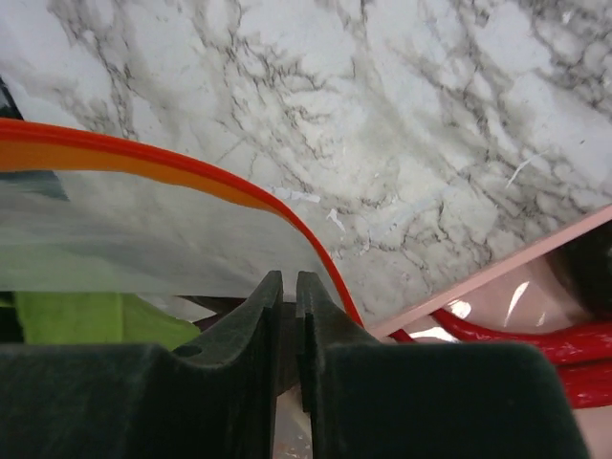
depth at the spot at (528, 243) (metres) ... 0.26
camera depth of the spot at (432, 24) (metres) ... 0.28
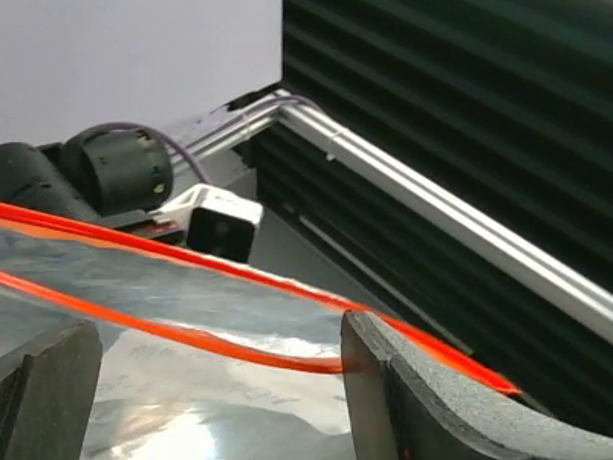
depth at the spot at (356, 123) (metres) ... 2.81
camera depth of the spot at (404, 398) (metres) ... 0.10
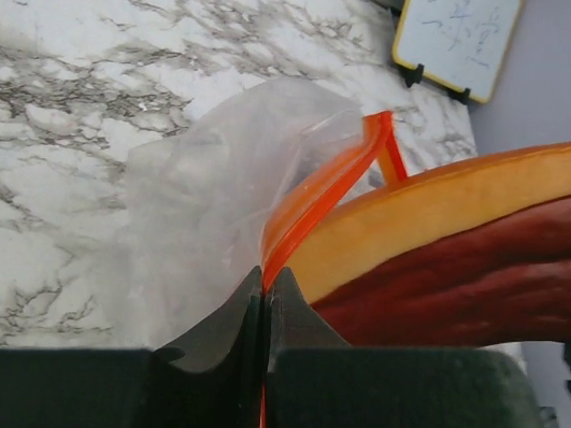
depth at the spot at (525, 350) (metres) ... 0.74
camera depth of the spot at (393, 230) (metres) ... 0.17
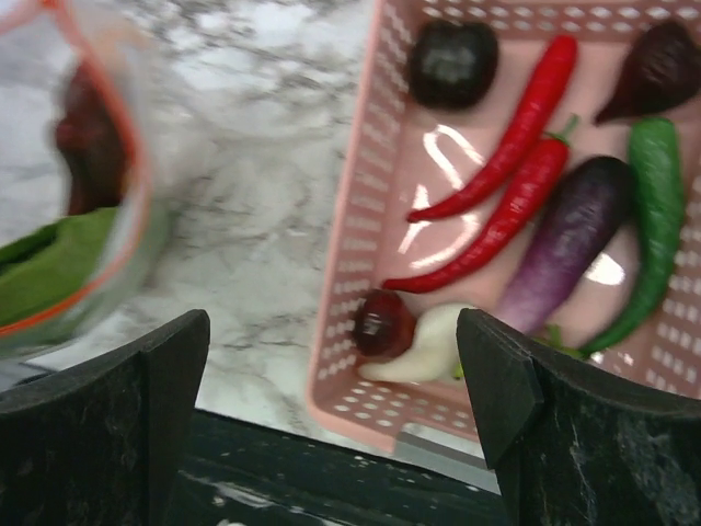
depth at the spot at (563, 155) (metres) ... 0.27
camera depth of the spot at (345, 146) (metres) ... 0.35
